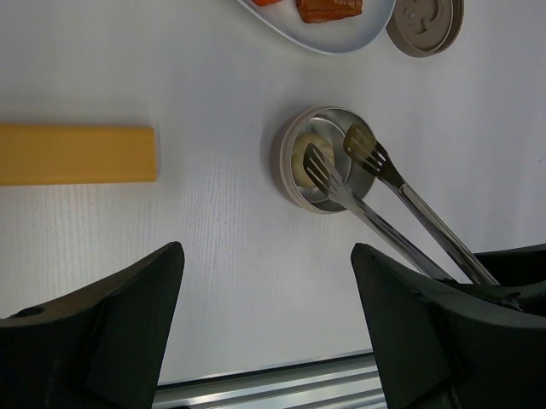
Printing this photo line by line beginning at the top, would the lid start printing later than the yellow bar? -> no
Suppose you skip the lid except when it is farther from the camera than the yellow bar. Do you skip the lid? -> no
For an observer opposite the camera and looking at it, does the yellow bar appear to the left of the lid? -> no
Is the left half of the image free of the yellow bar? -> no
Which side of the lid do I put my fingers on to slide it farther from the gripper, right or left, in the camera view? -> left
